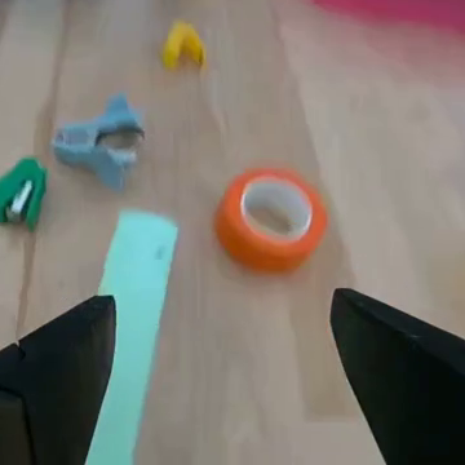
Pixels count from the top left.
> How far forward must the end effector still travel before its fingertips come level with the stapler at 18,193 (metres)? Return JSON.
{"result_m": 0.12}
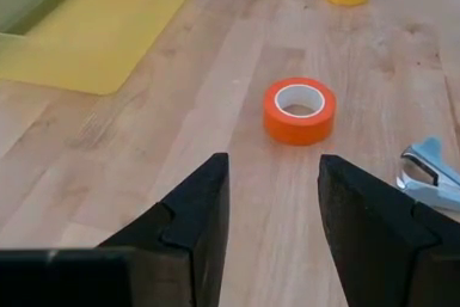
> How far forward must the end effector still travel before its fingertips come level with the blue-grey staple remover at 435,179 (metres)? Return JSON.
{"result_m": 0.15}
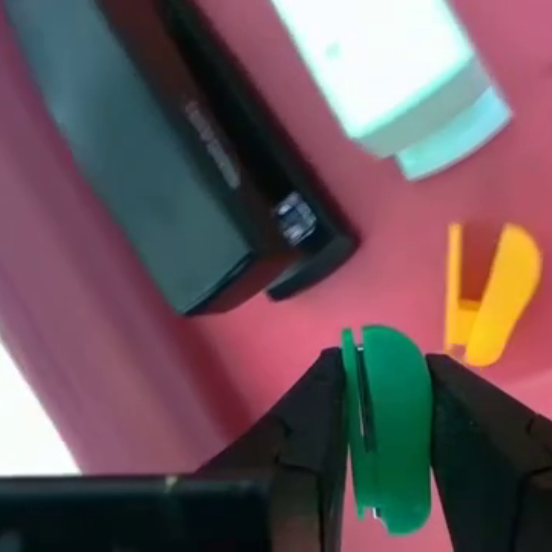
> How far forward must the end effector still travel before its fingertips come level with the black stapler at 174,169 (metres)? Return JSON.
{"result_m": 0.02}
